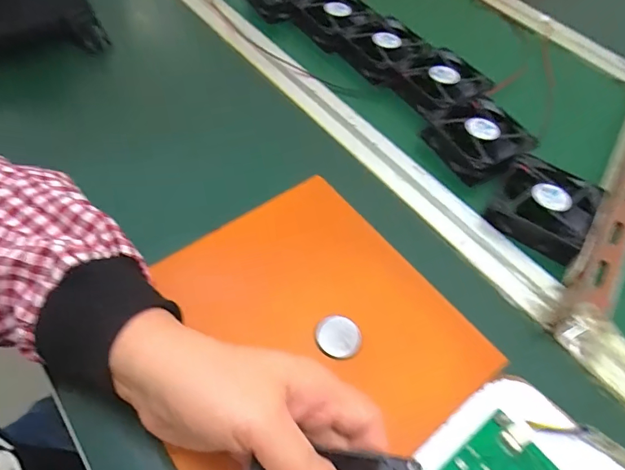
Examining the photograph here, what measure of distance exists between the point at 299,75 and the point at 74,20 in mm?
241

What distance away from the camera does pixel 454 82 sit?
1.499ft

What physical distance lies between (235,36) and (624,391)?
1.665ft

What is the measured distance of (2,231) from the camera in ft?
0.795

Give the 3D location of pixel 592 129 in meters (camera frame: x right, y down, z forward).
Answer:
(0.350, -0.132, 0.544)

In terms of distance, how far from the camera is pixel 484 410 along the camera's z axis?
0.888 ft

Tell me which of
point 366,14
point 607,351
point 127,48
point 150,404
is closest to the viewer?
point 150,404

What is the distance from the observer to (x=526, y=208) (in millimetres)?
368

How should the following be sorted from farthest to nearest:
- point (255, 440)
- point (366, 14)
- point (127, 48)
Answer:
point (127, 48) > point (366, 14) > point (255, 440)

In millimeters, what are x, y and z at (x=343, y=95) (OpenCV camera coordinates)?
(36, -158, 492)

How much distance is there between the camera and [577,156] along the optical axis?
55.9 centimetres

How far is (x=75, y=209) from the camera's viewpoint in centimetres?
25.4

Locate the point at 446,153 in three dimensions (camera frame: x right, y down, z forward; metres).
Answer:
(0.130, -0.079, 0.420)

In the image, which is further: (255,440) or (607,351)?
(607,351)

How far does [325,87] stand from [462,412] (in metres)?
0.347

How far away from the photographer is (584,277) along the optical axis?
0.347 m

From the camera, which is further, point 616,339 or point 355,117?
point 355,117

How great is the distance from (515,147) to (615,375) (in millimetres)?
208

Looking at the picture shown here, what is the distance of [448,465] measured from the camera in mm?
253

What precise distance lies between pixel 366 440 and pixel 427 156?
0.311m

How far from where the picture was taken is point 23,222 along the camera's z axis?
0.819 ft

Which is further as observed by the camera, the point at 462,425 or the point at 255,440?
the point at 462,425

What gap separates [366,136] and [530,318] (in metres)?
0.221
